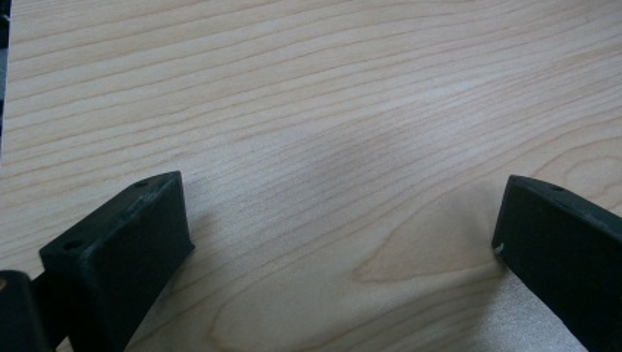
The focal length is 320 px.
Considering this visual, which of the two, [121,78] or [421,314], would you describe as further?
[121,78]

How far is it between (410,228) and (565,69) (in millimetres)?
96

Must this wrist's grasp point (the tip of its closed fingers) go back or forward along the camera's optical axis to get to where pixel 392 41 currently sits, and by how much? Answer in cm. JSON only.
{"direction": "forward", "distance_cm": 2.0}

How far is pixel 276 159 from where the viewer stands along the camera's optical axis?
110mm

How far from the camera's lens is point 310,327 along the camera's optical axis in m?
0.09

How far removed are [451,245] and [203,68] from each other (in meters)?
0.11

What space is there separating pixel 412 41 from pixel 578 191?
0.270 ft

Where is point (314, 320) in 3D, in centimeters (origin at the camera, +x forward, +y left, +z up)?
(9.0, -0.1, -4.1)

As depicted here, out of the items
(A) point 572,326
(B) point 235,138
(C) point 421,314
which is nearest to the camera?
(A) point 572,326

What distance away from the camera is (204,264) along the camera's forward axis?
0.314ft

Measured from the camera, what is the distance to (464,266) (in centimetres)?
9.6

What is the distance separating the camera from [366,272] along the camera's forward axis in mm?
95

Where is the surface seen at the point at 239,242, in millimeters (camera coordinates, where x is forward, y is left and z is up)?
(99, 22, -21)

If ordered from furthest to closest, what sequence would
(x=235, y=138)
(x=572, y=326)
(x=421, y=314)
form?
(x=235, y=138)
(x=421, y=314)
(x=572, y=326)

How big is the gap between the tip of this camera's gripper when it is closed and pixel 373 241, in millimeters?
22

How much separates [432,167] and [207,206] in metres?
0.08

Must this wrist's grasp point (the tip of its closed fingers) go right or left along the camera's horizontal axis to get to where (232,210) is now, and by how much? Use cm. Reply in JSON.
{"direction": "left", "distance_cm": 3.5}

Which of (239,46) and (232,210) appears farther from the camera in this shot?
(239,46)

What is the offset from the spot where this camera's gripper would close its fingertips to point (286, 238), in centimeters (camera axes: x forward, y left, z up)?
(-1.4, 1.7, -1.2)

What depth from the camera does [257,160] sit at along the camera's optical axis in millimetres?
110

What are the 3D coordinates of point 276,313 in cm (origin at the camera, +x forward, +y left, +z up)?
(9.0, 1.0, -3.9)

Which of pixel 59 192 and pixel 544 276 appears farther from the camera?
pixel 59 192

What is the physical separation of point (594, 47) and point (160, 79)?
17.8 cm

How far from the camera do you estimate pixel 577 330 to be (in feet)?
0.21

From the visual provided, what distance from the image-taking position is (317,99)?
0.397 feet

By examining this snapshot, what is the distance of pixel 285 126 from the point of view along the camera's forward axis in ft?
0.38

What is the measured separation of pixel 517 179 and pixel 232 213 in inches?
3.15
